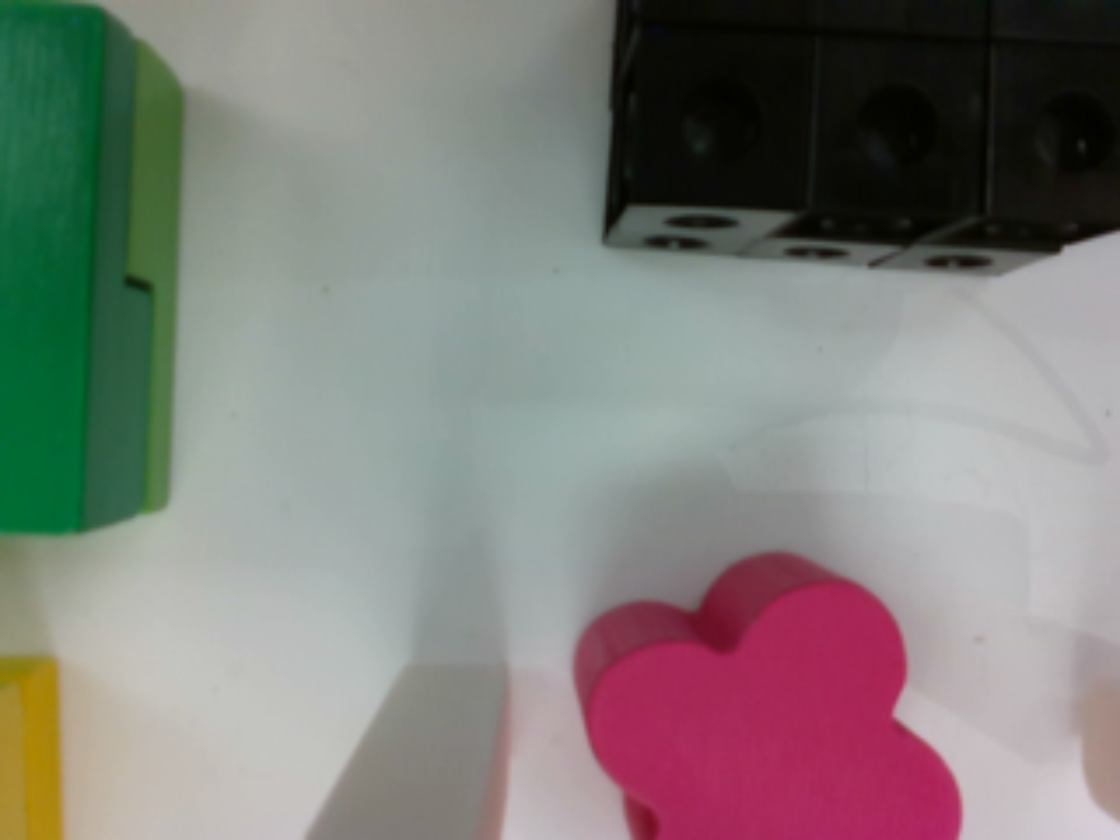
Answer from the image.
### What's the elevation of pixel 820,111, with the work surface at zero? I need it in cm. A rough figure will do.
4 centimetres

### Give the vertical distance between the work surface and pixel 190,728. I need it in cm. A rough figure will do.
0 centimetres

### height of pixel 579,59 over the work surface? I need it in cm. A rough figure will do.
0 centimetres

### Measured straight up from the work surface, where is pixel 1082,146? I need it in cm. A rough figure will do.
3 centimetres

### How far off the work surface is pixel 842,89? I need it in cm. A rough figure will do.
4 centimetres

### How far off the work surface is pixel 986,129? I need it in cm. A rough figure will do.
4 centimetres

